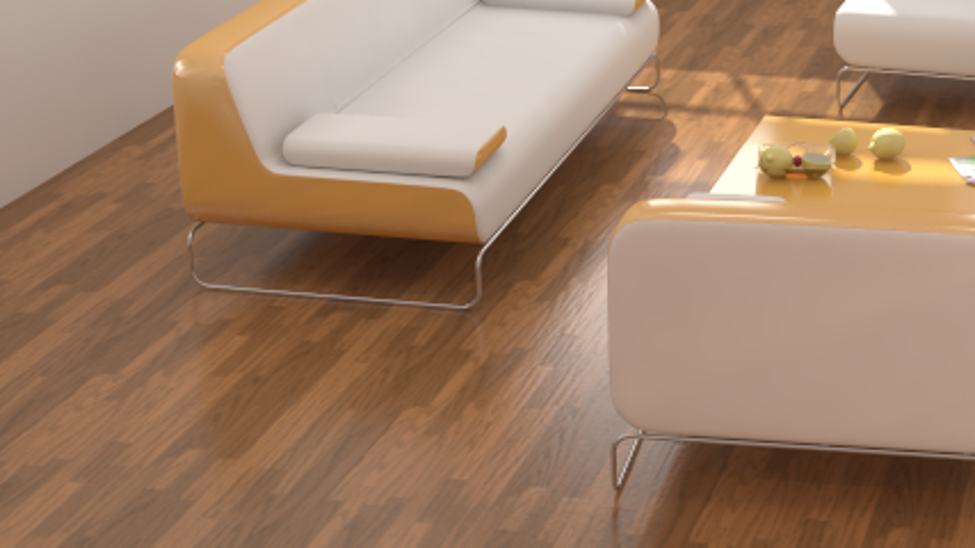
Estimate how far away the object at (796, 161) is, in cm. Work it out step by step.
Endpoints: (758, 161), (833, 161)
Actual span ≈ 22.1 cm
Span in the image = 833 - 758 = 75 px
Focal length ≈ 2020 px
Depth = focal length · actual span / span in the image = 2020 · 22.1 / 75 = 595.2 cm
